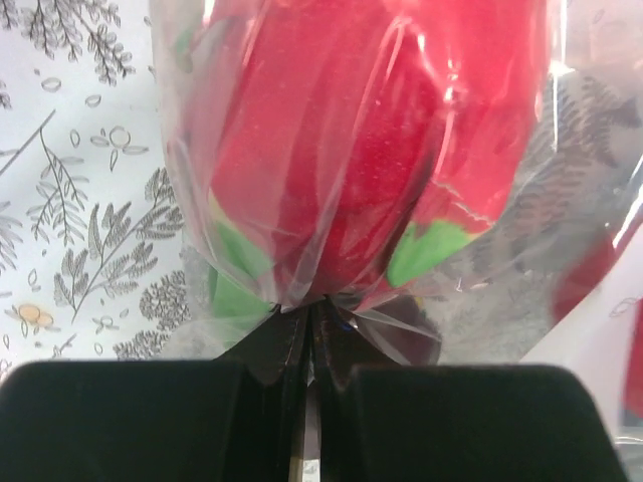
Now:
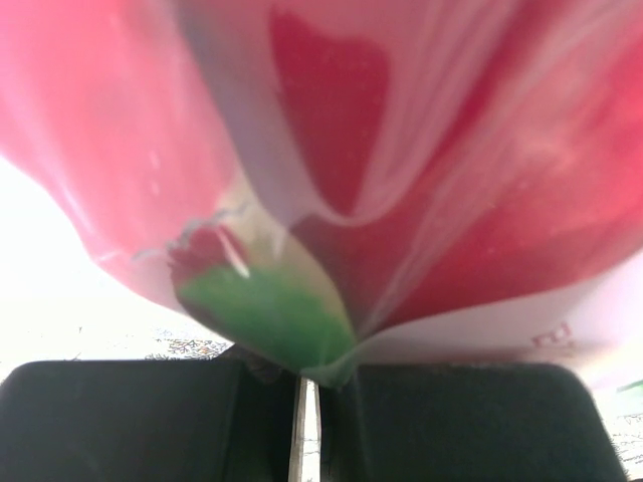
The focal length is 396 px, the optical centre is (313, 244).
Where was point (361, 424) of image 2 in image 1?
on the gripper
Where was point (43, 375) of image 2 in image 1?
on the gripper
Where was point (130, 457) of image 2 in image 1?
on the gripper
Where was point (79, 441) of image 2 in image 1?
on the gripper
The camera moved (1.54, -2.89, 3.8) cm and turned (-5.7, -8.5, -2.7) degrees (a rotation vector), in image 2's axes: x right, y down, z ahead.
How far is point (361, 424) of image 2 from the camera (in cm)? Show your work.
Match in image 1: it moves with the camera, so can't triangulate
Depth by eye ≈ 3.3 cm
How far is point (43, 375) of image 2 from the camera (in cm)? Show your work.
Match in image 1: it moves with the camera, so can't triangulate
Depth by eye ≈ 3.3 cm
